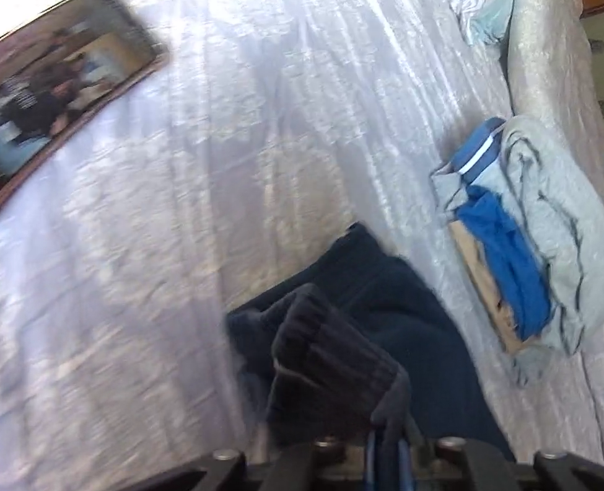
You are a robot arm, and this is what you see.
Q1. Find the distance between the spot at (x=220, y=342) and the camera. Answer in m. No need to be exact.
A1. 0.27 m.

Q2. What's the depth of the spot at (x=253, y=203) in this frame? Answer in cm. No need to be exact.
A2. 32 cm.

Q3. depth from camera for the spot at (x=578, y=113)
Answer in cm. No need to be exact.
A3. 104 cm.

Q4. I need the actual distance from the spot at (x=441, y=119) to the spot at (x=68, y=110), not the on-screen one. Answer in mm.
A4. 477 mm.

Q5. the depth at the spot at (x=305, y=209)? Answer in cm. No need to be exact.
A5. 35 cm.

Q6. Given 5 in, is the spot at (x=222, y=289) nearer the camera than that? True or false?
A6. False.

